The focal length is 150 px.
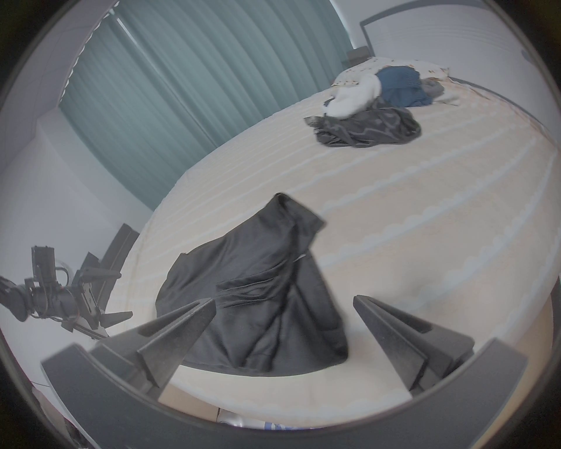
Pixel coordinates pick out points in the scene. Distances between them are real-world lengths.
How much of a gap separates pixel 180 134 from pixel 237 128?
657mm

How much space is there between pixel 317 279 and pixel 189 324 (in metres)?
0.129

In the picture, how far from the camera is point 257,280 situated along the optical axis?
6.94 inches

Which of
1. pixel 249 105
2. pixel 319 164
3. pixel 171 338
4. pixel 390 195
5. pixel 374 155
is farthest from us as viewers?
pixel 249 105

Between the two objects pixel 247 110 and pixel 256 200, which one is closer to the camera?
pixel 256 200

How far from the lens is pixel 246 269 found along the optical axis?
193 millimetres

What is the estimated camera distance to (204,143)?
4.736ft

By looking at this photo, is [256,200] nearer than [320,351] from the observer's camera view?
No

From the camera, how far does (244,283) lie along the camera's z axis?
7.01 inches

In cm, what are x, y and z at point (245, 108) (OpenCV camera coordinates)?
(-33.4, -113.0, 122.5)

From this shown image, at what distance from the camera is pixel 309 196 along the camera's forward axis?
246 mm

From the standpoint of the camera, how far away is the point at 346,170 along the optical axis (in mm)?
242

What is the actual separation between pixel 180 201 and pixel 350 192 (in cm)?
75.0

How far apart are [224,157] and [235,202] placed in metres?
0.539

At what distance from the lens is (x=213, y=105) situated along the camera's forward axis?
1159 millimetres

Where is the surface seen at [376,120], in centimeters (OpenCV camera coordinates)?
(18.5, -20.1, 22.4)

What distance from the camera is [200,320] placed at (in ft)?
0.232

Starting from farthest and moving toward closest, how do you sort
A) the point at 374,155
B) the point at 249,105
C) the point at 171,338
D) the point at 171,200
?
the point at 249,105
the point at 171,200
the point at 374,155
the point at 171,338

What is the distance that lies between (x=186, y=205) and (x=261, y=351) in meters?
0.614

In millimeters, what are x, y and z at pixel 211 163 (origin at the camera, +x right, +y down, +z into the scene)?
(-418, -375, 840)

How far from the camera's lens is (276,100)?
1.194 m

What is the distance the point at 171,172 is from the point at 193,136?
603 mm

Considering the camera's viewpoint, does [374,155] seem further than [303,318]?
Yes
